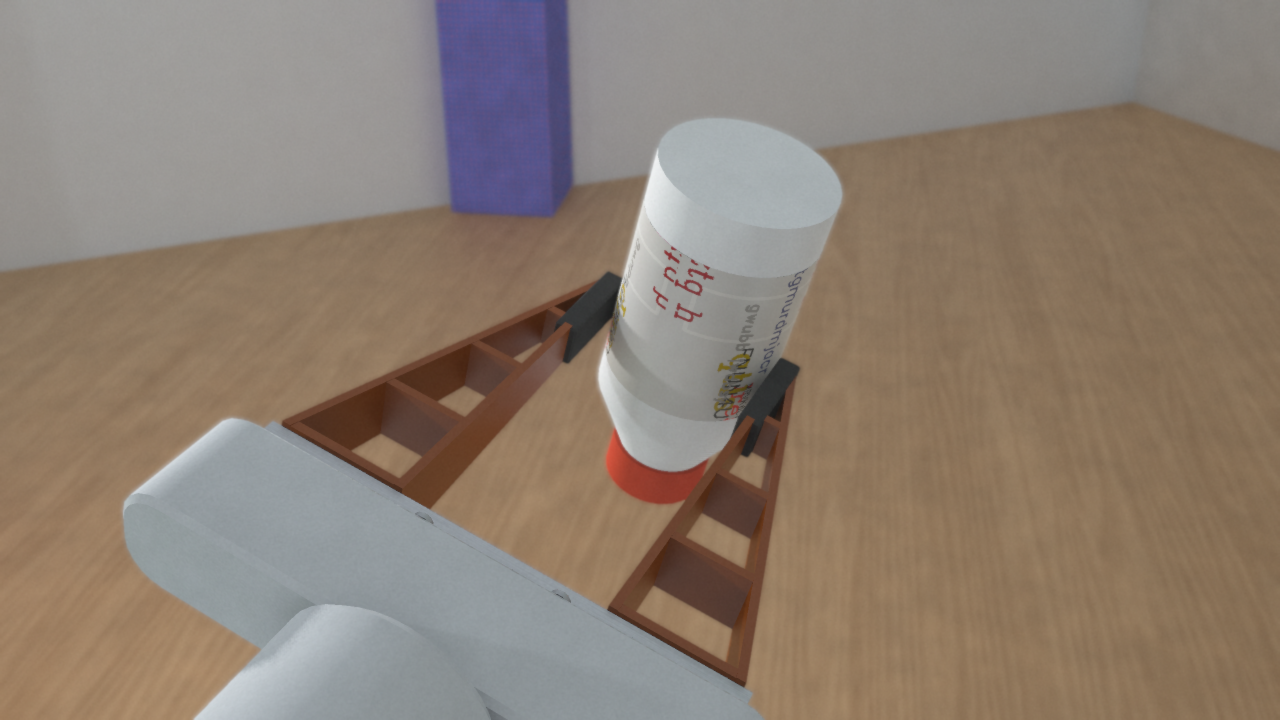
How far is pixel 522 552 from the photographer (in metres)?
1.722

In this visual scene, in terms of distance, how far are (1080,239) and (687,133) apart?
2.582 m

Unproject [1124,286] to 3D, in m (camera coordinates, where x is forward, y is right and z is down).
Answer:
(2.503, 0.949, -0.144)

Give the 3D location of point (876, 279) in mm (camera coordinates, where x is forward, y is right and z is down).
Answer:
(2544, 471, -160)

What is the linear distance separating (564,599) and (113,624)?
1502 mm

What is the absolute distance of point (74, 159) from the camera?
8.478 feet

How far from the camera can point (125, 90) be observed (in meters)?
2.570

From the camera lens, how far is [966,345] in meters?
2.275

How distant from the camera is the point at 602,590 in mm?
1646

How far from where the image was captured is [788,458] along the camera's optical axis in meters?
1.934

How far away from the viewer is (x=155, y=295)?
250.0 cm

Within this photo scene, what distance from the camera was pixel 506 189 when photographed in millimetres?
2856

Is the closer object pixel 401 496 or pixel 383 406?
pixel 401 496

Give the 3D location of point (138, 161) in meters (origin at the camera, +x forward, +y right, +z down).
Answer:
(2.636, -1.035, -0.409)

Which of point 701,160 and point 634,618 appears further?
point 701,160

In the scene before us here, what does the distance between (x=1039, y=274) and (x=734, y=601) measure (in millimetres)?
2413

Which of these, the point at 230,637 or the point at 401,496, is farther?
the point at 230,637

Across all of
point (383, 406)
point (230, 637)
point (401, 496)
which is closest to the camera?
point (401, 496)

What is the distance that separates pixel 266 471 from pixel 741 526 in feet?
0.372

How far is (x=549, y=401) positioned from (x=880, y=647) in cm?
76.4

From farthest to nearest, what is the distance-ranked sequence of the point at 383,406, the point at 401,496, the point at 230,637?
the point at 230,637 → the point at 383,406 → the point at 401,496

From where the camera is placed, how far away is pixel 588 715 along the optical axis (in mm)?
241

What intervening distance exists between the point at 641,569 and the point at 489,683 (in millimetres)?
48
